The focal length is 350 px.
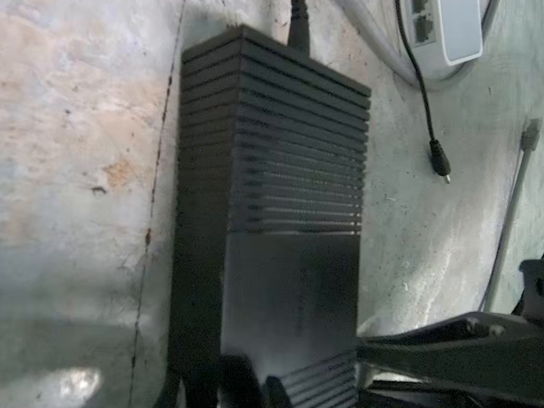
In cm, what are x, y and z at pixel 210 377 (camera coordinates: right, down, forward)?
(-1.6, 4.1, 8.9)

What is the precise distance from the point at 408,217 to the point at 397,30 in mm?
102

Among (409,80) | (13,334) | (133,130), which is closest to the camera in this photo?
(13,334)

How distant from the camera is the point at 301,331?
10.8 cm

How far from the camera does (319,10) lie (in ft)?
0.52

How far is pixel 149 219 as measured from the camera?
0.10m

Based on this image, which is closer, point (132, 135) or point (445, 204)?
point (132, 135)

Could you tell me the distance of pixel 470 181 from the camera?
310 mm

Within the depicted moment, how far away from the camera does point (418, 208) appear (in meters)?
0.24

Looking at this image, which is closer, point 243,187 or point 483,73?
point 243,187

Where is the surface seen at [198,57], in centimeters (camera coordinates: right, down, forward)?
(-2.1, -3.9, 9.7)

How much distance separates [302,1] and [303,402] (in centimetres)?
12.8

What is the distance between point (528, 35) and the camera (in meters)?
0.45

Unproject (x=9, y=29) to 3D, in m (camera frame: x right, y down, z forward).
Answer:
(-0.060, -0.037, 0.071)

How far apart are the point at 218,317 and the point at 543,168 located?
1.880ft

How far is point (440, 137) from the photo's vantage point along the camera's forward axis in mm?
260

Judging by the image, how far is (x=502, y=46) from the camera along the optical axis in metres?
0.37

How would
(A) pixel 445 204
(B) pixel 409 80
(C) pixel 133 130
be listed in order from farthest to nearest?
(A) pixel 445 204 → (B) pixel 409 80 → (C) pixel 133 130

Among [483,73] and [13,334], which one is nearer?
[13,334]

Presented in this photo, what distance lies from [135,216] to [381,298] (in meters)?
0.15

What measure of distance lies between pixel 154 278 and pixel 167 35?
0.225ft

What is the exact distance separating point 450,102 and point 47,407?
28.9 cm

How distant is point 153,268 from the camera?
0.328 feet
